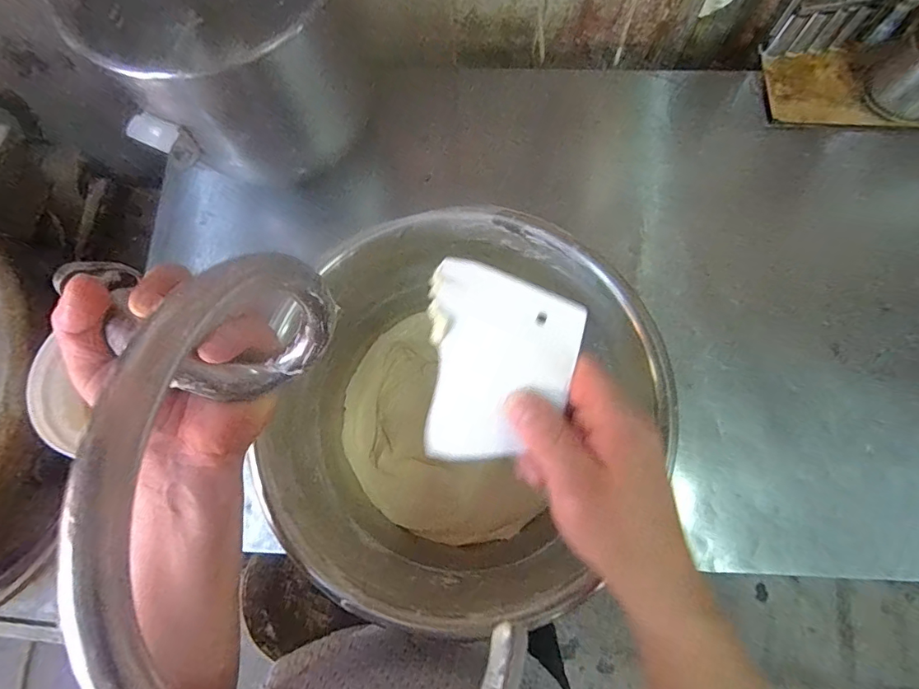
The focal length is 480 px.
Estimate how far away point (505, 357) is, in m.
0.263
